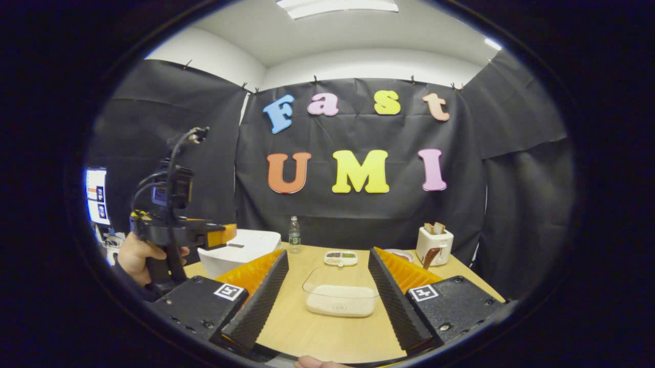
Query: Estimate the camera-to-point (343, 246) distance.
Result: about 1003 millimeters
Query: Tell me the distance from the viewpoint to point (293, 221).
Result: about 813 millimeters
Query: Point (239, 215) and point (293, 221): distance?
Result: about 556 millimeters
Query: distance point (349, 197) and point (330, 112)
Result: about 697 millimeters
